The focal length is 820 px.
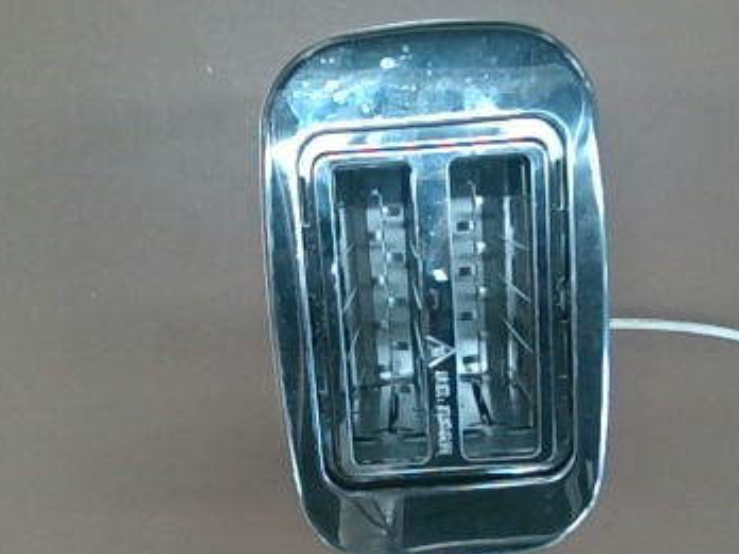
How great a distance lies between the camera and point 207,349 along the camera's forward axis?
56.7 cm

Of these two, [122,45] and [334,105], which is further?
[122,45]

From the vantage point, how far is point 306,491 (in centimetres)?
38.5

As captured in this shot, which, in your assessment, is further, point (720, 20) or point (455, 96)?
point (720, 20)

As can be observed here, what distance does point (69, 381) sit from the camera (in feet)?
1.88

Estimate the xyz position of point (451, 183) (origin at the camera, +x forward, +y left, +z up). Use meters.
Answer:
(0.371, -0.036, 0.041)

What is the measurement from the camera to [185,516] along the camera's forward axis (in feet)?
1.90

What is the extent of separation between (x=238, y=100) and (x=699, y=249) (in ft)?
1.05

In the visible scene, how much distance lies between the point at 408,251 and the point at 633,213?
0.752 feet

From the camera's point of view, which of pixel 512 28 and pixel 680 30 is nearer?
pixel 512 28

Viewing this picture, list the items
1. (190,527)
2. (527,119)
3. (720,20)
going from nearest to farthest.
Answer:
1. (527,119)
2. (720,20)
3. (190,527)

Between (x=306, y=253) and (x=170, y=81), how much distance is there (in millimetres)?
234

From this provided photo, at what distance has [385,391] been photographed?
40.7cm

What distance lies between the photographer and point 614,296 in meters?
0.55

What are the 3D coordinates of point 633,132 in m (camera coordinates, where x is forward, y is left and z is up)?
(0.543, -0.172, 0.093)

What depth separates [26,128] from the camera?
55.5 cm

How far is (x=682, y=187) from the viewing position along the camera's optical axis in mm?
545

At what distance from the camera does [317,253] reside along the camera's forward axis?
0.37m

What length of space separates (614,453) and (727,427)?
0.08 meters

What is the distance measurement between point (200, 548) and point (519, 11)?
427 mm

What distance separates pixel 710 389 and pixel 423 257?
0.958 ft

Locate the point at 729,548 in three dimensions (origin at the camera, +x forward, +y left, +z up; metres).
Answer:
(0.570, -0.260, -0.196)

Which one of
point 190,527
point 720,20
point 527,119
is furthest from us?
point 190,527
